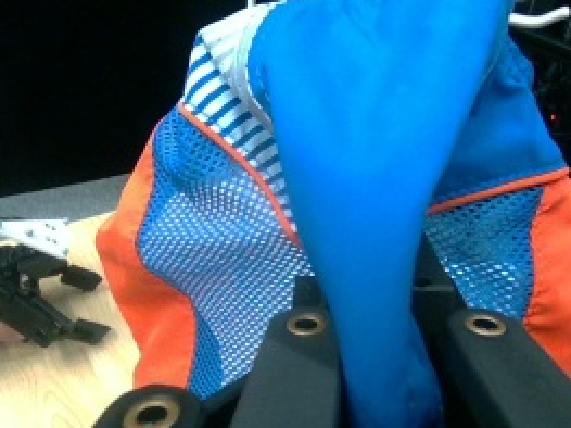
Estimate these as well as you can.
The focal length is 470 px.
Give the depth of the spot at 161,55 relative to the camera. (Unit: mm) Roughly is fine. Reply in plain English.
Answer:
The spot at 161,55 is at a depth of 1632mm.
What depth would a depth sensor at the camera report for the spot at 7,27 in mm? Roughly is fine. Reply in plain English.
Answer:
In this image, the depth of the spot at 7,27 is roughly 1362mm.
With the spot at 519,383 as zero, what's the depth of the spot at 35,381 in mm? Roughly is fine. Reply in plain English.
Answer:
In this image, the spot at 35,381 is behind the spot at 519,383 by roughly 424mm.
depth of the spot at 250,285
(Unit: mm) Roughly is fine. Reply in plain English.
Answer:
In this image, the depth of the spot at 250,285 is roughly 118mm.
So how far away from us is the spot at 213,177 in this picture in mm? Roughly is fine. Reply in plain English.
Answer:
From the lens, the spot at 213,177 is about 125mm away.
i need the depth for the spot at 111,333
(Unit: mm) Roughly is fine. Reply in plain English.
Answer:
The spot at 111,333 appears at a camera distance of 535mm.
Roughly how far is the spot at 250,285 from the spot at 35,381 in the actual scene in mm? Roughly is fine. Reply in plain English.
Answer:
A straight line from the spot at 250,285 to the spot at 35,381 would be 460mm long.
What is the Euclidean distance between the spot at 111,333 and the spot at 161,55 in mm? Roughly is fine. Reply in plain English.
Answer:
The estimated distance from the spot at 161,55 to the spot at 111,333 is 1300mm.
